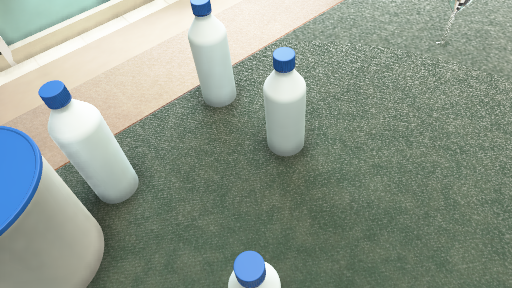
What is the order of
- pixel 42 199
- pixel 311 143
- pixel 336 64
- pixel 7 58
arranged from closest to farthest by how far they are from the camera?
pixel 42 199 < pixel 311 143 < pixel 336 64 < pixel 7 58

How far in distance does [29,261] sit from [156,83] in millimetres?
1694

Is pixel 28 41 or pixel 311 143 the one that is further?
pixel 28 41

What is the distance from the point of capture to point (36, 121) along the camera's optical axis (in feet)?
6.610

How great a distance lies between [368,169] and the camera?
79.0 centimetres

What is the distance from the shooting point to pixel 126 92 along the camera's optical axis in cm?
210.5

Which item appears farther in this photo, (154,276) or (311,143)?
(311,143)

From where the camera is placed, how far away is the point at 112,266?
69.9 cm

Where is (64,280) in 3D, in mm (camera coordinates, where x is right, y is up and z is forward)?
(-320, -228, 620)

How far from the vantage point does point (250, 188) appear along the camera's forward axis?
0.783 metres

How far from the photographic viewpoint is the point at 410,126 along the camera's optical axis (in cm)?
85.3

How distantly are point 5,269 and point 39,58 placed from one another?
2.267 metres

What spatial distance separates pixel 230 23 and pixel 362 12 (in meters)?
1.448

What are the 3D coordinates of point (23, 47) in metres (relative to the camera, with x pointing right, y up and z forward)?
(-1.460, 0.606, 2.334)

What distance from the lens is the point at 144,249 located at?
716 millimetres

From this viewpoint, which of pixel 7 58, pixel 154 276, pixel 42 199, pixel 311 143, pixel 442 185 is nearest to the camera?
pixel 42 199

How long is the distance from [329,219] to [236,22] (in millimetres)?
1985

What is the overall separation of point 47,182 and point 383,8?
1.038 m

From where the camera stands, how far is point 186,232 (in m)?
0.731

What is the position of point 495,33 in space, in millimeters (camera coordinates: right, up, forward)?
(667, 308, 1034)

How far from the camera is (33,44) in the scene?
236.2 cm

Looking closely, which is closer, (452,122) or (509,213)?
(509,213)

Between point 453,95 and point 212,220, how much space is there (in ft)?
2.126
